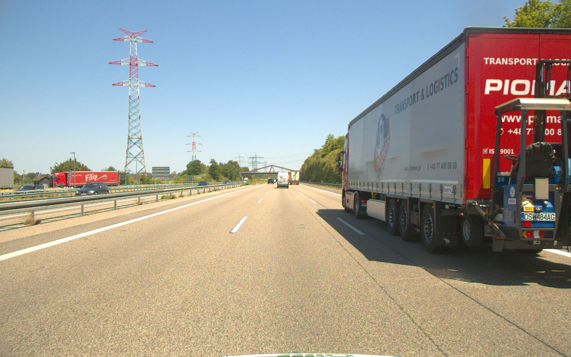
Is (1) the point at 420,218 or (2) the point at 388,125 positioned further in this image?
(2) the point at 388,125

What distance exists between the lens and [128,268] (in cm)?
815

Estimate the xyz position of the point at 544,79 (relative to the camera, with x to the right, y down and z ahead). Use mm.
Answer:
(3822, -1372, 7205)

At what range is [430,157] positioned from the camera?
409 inches

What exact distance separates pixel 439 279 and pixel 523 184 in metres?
1.86

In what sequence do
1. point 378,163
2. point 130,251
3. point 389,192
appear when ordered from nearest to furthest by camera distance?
point 130,251, point 389,192, point 378,163

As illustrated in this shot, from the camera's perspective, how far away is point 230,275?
25.0ft

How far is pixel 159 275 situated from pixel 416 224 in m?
6.51

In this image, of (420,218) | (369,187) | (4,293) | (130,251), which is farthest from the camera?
(369,187)

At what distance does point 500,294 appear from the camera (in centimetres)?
661

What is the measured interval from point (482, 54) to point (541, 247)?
286cm

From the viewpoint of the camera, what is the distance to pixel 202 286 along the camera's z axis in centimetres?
687

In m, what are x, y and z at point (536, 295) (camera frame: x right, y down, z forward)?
(3.36, 1.56, 6.55)

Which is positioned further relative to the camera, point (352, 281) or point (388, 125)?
point (388, 125)

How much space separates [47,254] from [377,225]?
34.1 feet

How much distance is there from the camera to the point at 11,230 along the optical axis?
46.0 ft

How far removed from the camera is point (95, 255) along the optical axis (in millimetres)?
9568

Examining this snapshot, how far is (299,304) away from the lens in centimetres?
593

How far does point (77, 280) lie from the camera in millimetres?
7270

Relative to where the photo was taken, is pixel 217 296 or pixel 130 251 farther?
pixel 130 251

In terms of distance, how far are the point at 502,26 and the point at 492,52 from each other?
38cm

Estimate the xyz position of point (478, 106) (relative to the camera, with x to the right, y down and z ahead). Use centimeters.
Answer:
(360, -124, 914)

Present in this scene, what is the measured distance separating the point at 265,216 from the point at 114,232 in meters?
7.51
